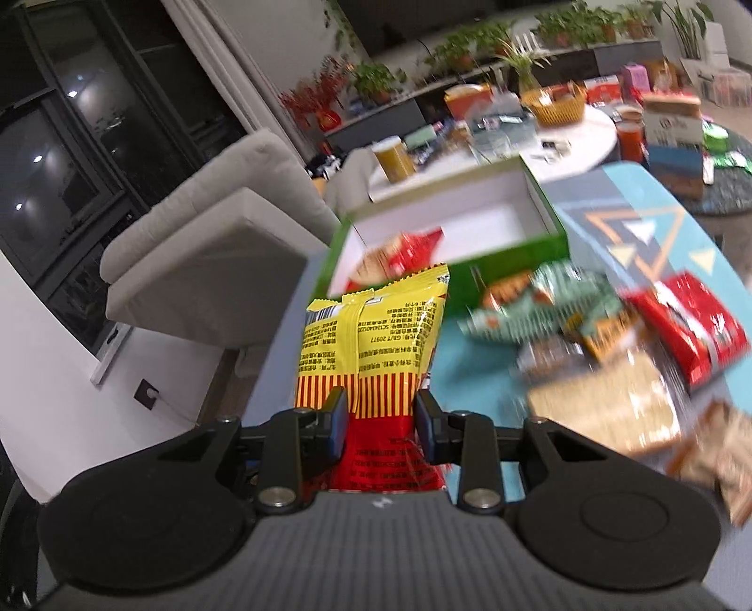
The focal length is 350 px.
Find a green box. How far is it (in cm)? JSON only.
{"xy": [499, 223], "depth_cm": 42.5}
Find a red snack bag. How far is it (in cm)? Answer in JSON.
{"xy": [405, 253], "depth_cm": 36.4}
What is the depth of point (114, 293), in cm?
64.9
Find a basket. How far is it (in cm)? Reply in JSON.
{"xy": [565, 111], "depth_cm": 71.5}
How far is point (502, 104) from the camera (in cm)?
82.4
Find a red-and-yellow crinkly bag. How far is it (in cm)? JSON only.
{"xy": [369, 342], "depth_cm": 15.0}
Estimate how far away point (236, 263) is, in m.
0.59
